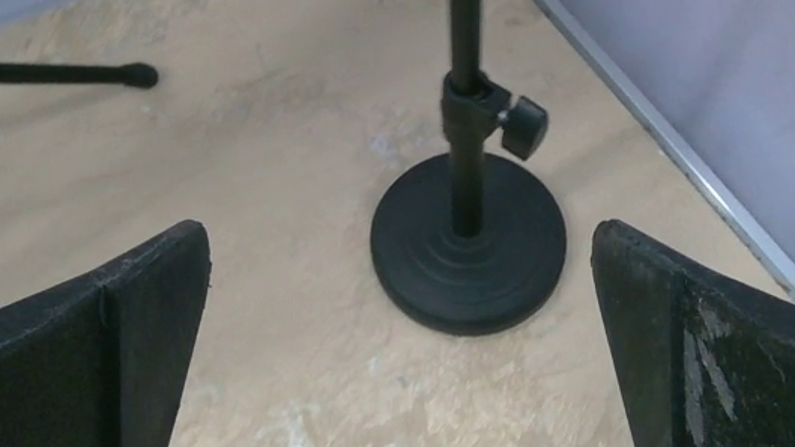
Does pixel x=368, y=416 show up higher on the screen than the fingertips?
no
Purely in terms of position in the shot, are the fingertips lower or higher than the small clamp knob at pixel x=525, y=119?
lower
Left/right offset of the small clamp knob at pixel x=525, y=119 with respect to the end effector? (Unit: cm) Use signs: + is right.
4.6
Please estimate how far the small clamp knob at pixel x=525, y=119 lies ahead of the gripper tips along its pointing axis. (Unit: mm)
86
